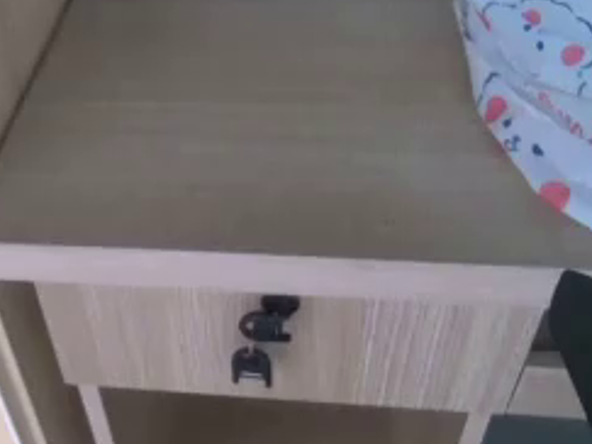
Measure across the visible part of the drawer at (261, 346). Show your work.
Actual size: about 28.7 cm
Endpoints: (52, 336), (521, 360)
Size in the image = sqrt((521 - 52)^2 + (360 - 336)^2) = 470 px
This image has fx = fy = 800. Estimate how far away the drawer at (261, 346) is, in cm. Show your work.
Depth = focal length * actual size / size in the image = 800 * 28.7 / 470 = 48.9 cm
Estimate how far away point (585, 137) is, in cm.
39.6
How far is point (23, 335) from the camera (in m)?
0.536
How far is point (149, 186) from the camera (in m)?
0.459
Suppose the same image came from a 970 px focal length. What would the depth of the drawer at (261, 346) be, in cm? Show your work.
Depth = focal length * actual size / size in the image = 970 * 28.7 / 470 = 59.2 cm
